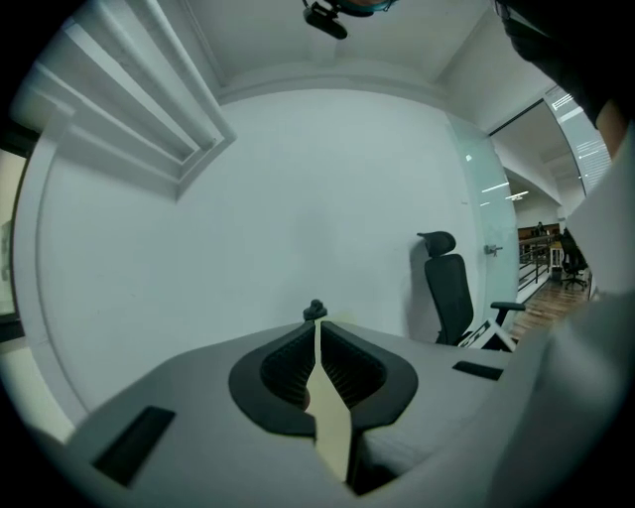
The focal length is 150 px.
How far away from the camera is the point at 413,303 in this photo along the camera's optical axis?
0.92 metres

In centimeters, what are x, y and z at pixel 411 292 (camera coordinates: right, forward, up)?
(63.6, 92.5, -26.6)

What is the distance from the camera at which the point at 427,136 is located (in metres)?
0.97

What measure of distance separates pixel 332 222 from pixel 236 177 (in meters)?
0.71

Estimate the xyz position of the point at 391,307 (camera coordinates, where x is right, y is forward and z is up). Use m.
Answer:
(0.480, 0.910, -0.355)

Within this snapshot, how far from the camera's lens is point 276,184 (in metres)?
0.88

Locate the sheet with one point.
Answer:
(331, 438)

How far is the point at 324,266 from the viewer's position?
0.89 metres

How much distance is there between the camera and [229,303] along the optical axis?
2.758 feet

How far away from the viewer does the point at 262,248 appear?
865 millimetres

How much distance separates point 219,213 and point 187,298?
24.79 inches

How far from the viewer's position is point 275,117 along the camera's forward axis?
0.88 metres

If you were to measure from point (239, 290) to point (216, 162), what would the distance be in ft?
3.00

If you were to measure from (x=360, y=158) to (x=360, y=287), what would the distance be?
2.875 feet

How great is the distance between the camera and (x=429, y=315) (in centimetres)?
92.9
